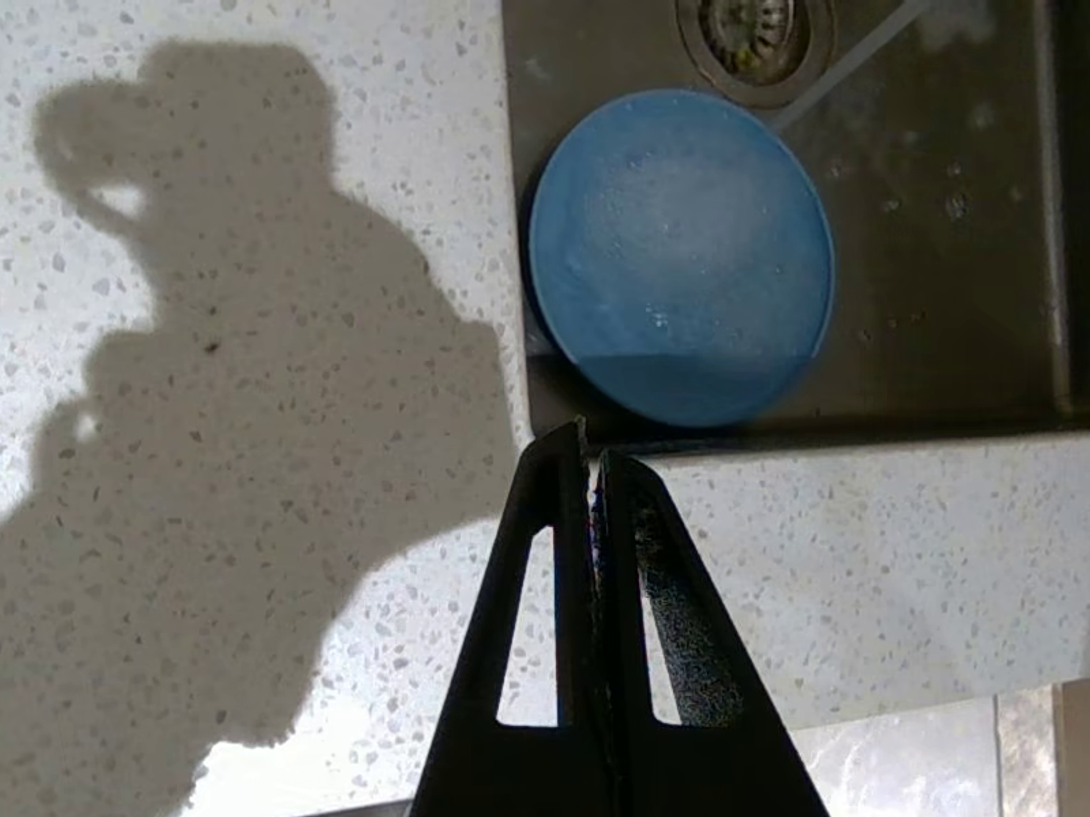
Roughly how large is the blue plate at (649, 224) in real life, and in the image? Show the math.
True span: about 20.0 cm
Opposite edges: (564, 139), (801, 376)
Apparent span = sqrt((801 - 564)^2 + (376 - 139)^2) = 335 px
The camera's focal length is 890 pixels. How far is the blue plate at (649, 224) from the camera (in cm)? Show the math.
Distance from the camera = focal length * true span / apparent span = 890 * 20.0 / 335 = 53.1 cm
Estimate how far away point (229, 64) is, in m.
0.257
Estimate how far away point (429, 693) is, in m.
0.273
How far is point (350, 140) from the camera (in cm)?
26.8
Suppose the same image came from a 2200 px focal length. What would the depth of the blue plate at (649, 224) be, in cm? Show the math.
Distance from the camera = focal length * true span / apparent span = 2200 * 20.0 / 335 = 131.3 cm
